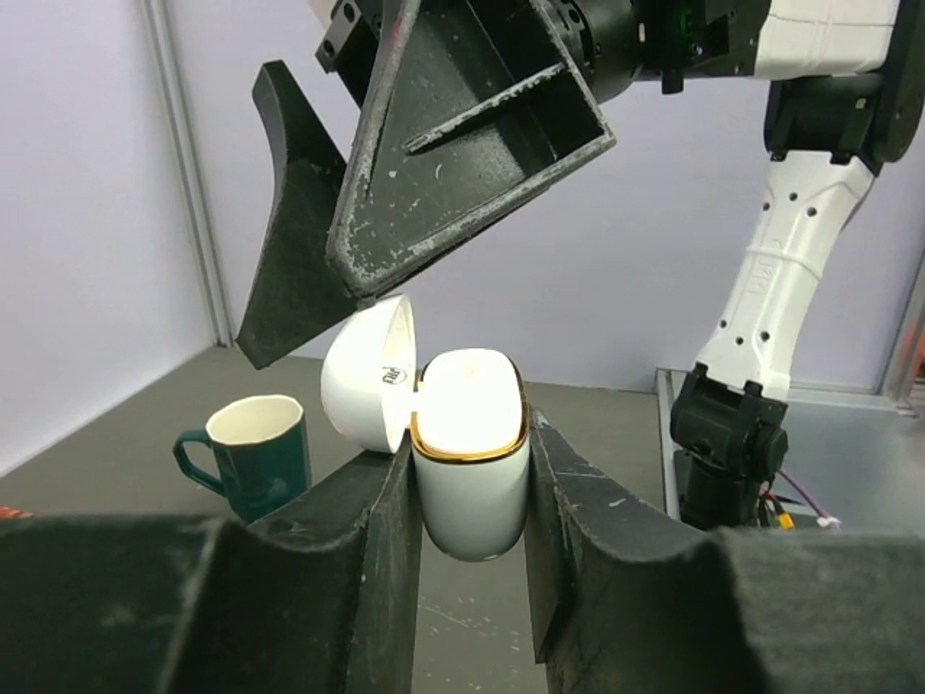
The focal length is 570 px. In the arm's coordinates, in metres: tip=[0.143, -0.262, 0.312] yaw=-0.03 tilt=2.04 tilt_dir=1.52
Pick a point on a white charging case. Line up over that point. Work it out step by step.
White charging case: at (467, 412)
Going straight down, the gripper lands at: (473, 420)
Error right in the picture ≈ 0.000 m
Error up in the picture ≈ -0.029 m
Picture right, in the arm's axes = (cos(yaw), sin(yaw)) = (cos(-0.03), sin(-0.03)) = (1.000, -0.030)
Picture up, in the arm's axes = (-sin(yaw), cos(yaw)) = (0.030, 1.000)
Move = error right · picture right + error up · picture up = 0.000 · (1.000, -0.030) + (-0.029) · (0.030, 1.000) = (-0.001, -0.029) m
Goal = tip + move = (0.143, -0.262) + (-0.001, -0.029) = (0.142, -0.291) m
Distance to move = √((-0.001)² + (-0.029)²) = 0.029 m
Lined up before moving (within 0.02 m)? 0.029 ≥ 0.02, so no
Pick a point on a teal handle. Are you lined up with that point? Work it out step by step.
Teal handle: at (191, 437)
Going straight down, the gripper lands at: (473, 420)
Error right in the picture ≈ -0.269 m
Error up in the picture ≈ 0.301 m, ignoring height (the point only appears below the landing spot because of the viewpoint)
Picture right, in the arm's axes = (cos(yaw), sin(yaw)) = (cos(-0.03), sin(-0.03)) = (1.000, -0.030)
Picture up, in the arm's axes = (-sin(yaw), cos(yaw)) = (0.030, 1.000)
Move = error right · picture right + error up · picture up = -0.269 · (1.000, -0.030) + 0.301 · (0.030, 1.000) = (-0.260, 0.309) m
Goal = tip + move = (0.143, -0.262) + (-0.260, 0.309) = (-0.117, 0.047) m
Distance to move = √((-0.260)² + 0.309²) = 0.404 m
Lined up (within 0.02 m)? 0.404 ≥ 0.02, so no
